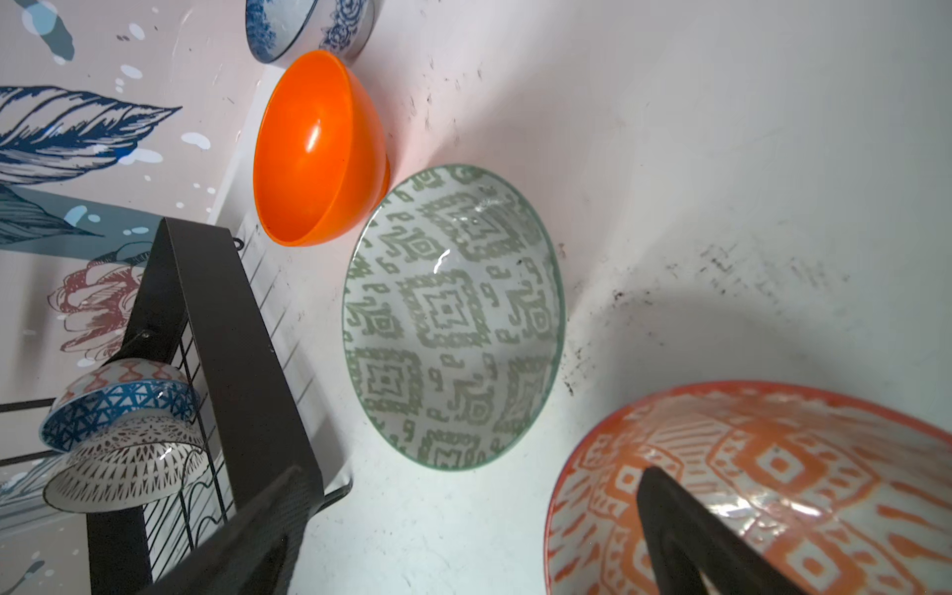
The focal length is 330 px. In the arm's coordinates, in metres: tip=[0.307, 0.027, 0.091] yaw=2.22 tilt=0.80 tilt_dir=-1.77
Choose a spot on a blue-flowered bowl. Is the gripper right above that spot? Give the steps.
Blue-flowered bowl: at (328, 26)
Going straight down, the gripper lands at: (571, 422)
Gap right in the image ≈ -0.137 m
Gap up in the image ≈ 0.225 m
Image right, in the arm's axes = (cos(yaw), sin(yaw)) = (cos(2.22), sin(2.22)) = (-0.605, 0.797)
Image up, in the arm's axes = (-sin(yaw), cos(yaw)) = (-0.797, -0.605)
Move = gap right × image right + gap up × image up = -0.137 × (-0.605, 0.797) + 0.225 × (-0.797, -0.605) = (-0.096, -0.245) m
New position = tip + move = (0.307, 0.027) + (-0.096, -0.245) = (0.211, -0.218) m
Distance to move = √((-0.096)² + (-0.245)²) = 0.263 m
Lined up (within 0.02 m)? 0.263 ≥ 0.02, so no
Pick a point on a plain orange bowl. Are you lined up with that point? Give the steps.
Plain orange bowl: at (322, 166)
Going straight down, the gripper lands at: (571, 422)
Gap right in the image ≈ -0.170 m
Gap up in the image ≈ 0.152 m
Image right, in the arm's axes = (cos(yaw), sin(yaw)) = (cos(2.22), sin(2.22)) = (-0.605, 0.797)
Image up, in the arm's axes = (-sin(yaw), cos(yaw)) = (-0.797, -0.605)
Move = gap right × image right + gap up × image up = -0.170 × (-0.605, 0.797) + 0.152 × (-0.797, -0.605) = (-0.018, -0.227) m
New position = tip + move = (0.307, 0.027) + (-0.018, -0.227) = (0.289, -0.200) m
Distance to move = √((-0.018)² + (-0.227)²) = 0.228 m
Lined up (within 0.02 m)? 0.228 ≥ 0.02, so no
